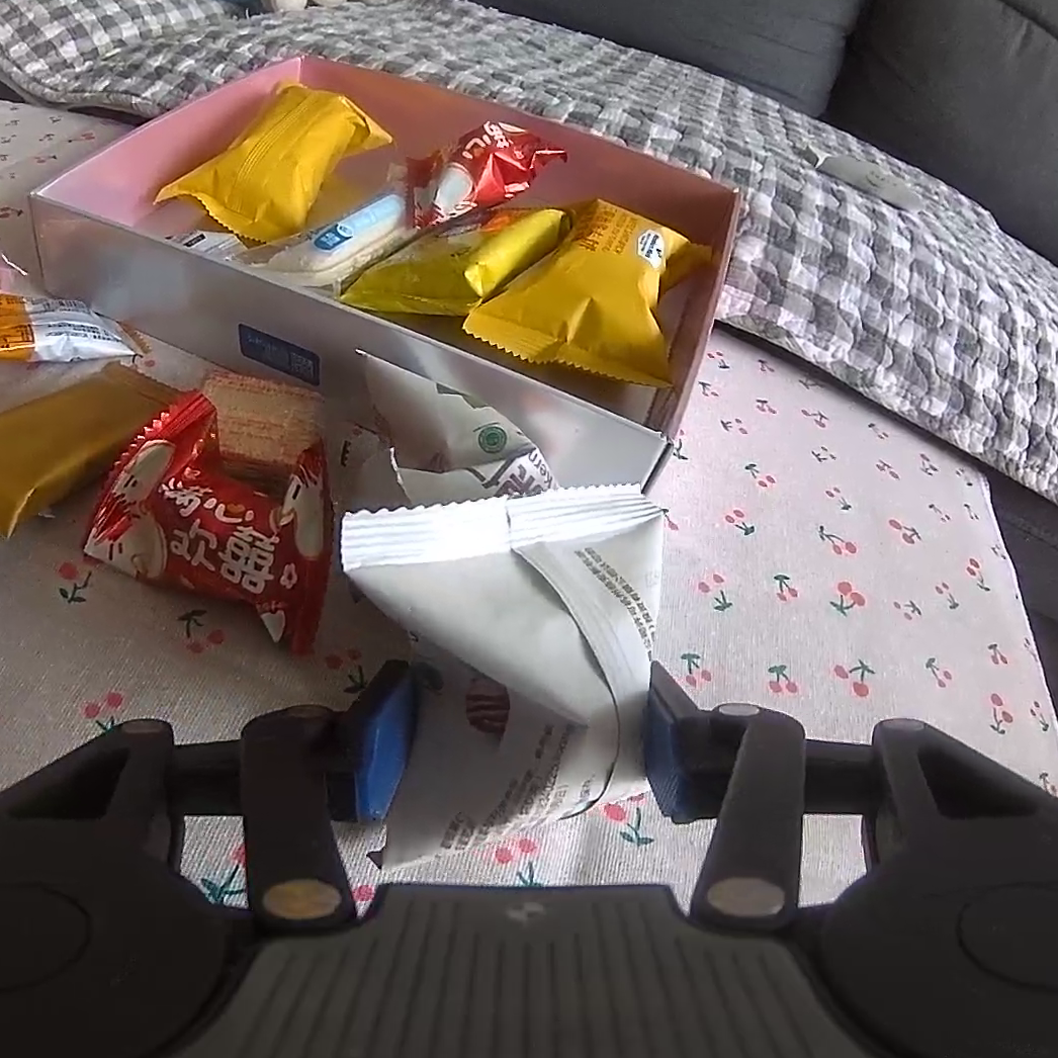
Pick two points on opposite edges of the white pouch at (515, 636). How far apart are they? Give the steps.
True span ≈ 5.5 cm
Opposite edges: (497, 498), (541, 820)
Apparent span = √((541 − 497)² + (820 − 498)²) = 325 px
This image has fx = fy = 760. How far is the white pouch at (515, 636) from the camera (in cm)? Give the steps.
Depth = focal length × true span / apparent span = 760 × 5.5 / 325 = 12.9 cm
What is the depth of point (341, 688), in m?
0.175
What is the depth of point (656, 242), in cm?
27.5
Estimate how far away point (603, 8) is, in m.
0.711
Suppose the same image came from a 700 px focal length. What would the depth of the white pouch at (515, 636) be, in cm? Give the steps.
Depth = focal length × true span / apparent span = 700 × 5.5 / 325 = 11.8 cm
